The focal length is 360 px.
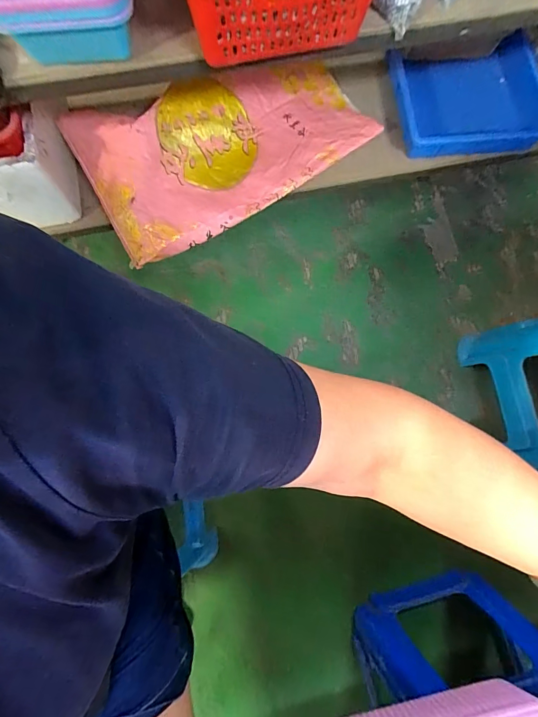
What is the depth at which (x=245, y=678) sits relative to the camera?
868 millimetres

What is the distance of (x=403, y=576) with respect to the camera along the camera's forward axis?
93.4 cm

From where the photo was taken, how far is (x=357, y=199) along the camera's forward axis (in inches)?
45.04

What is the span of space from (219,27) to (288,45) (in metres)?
0.116

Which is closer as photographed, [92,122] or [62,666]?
[62,666]

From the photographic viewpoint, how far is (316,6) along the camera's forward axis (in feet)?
1.617

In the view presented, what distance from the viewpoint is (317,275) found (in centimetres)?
113.6

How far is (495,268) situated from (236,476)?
1.246 meters

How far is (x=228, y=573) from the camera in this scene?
3.075 feet

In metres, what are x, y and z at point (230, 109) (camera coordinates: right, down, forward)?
(-0.095, -0.623, 0.892)

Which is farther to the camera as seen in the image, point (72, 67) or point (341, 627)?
point (341, 627)

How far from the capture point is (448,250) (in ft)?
3.775

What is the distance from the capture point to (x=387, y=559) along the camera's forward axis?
0.959 meters

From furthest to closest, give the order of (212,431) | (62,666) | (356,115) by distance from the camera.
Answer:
(356,115) > (62,666) > (212,431)

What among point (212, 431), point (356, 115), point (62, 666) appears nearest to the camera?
point (212, 431)

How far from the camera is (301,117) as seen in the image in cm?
95.0

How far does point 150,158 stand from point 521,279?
3.672ft

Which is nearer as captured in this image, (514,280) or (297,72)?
(297,72)

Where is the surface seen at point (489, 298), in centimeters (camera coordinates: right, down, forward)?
(69.9, -18.9, 113.3)

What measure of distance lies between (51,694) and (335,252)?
1144mm

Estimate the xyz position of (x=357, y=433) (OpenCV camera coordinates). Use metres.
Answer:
(0.052, 0.044, 0.210)

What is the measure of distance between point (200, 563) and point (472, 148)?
130.5 cm

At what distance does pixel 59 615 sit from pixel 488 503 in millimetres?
247
